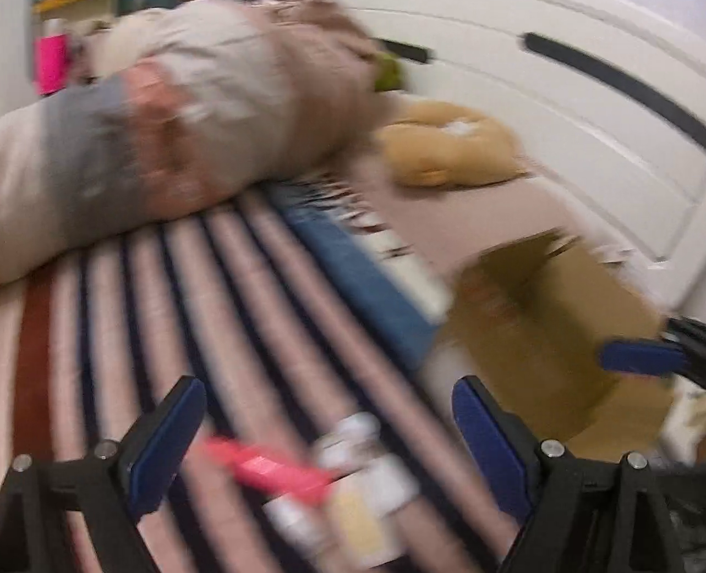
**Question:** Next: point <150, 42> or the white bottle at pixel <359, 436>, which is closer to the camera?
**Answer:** white bottle at pixel <359, 436>

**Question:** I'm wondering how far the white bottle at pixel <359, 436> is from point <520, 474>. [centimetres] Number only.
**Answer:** 24.8

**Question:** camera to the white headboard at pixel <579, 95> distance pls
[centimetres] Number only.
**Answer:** 53.3

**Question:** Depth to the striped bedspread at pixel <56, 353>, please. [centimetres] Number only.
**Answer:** 28.8

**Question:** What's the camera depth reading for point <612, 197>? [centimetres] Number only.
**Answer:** 55.0

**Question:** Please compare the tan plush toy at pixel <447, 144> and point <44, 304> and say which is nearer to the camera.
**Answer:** point <44, 304>

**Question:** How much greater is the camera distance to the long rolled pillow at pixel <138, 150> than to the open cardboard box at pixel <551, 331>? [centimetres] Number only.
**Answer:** 6.0

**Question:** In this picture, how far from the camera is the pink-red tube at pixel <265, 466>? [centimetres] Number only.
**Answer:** 24.5

